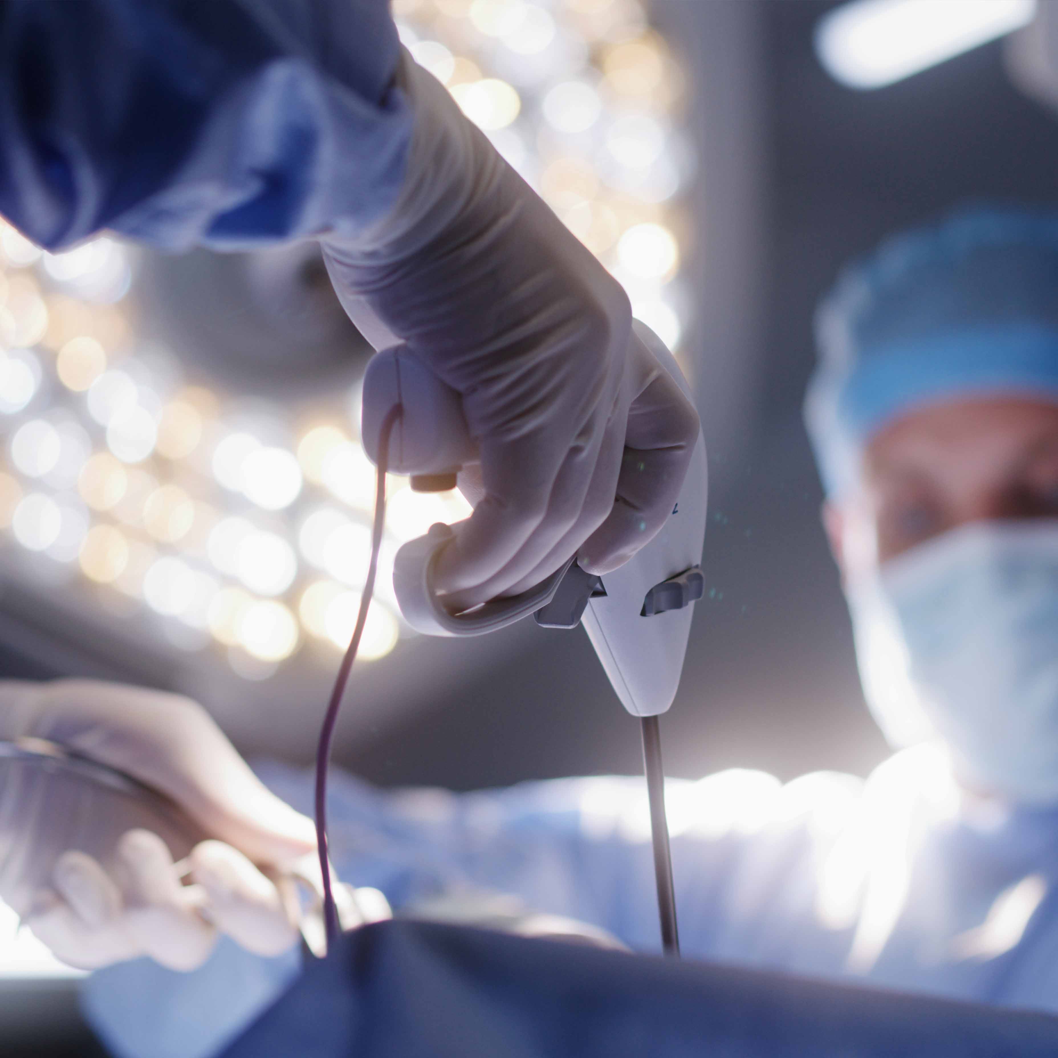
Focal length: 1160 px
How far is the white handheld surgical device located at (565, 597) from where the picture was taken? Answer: It's about 0.396m away.
